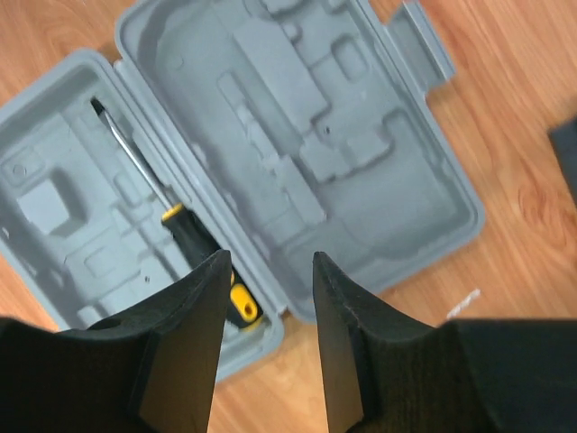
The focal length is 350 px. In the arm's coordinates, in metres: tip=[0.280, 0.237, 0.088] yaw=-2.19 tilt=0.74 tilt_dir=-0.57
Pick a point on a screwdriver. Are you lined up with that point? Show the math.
Screwdriver: pixel (195, 243)
Spot straight below the gripper: (279, 232)
Error right in the picture ≈ -0.047 m
Error up in the picture ≈ -0.004 m
Picture right, in the arm's axes = (cos(yaw), sin(yaw)) = (cos(-2.19), sin(-2.19)) = (-0.580, -0.814)
Picture up, in the arm's axes = (-sin(yaw), cos(yaw)) = (0.814, -0.580)
Move = error right × picture right + error up × picture up = -0.047 × (-0.580, -0.814) + (-0.004) × (0.814, -0.580) = (0.024, 0.041) m
Target = tip + move = (0.280, 0.237) + (0.024, 0.041) = (0.304, 0.278) m
Distance to move = √(0.024² + 0.041²) = 0.048 m
Lined up (within 0.02 m)? 0.048 ≥ 0.02, so no
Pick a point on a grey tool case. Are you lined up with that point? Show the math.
Grey tool case: pixel (279, 115)
Spot straight below the gripper: (279, 232)
Error right in the picture ≈ 0.000 m
Error up in the picture ≈ 0.069 m
Picture right, in the arm's axes = (cos(yaw), sin(yaw)) = (cos(-2.19), sin(-2.19)) = (-0.580, -0.814)
Picture up, in the arm's axes = (-sin(yaw), cos(yaw)) = (0.814, -0.580)
Move = error right × picture right + error up × picture up = 0.000 × (-0.580, -0.814) + 0.069 × (0.814, -0.580) = (0.056, -0.040) m
Target = tip + move = (0.280, 0.237) + (0.056, -0.040) = (0.336, 0.197) m
Distance to move = √(0.056² + (-0.040)²) = 0.069 m
Lined up (within 0.02 m)? 0.069 ≥ 0.02, so no
